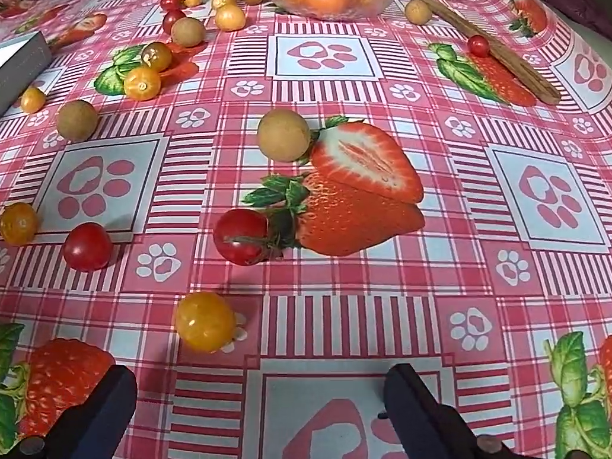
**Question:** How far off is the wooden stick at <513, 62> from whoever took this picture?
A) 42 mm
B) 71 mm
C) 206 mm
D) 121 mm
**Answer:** C

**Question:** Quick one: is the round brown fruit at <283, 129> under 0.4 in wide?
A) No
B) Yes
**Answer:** A

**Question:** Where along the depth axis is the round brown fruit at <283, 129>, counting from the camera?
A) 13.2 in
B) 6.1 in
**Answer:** B

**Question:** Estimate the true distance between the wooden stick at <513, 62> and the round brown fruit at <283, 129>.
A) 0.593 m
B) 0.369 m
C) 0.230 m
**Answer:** C

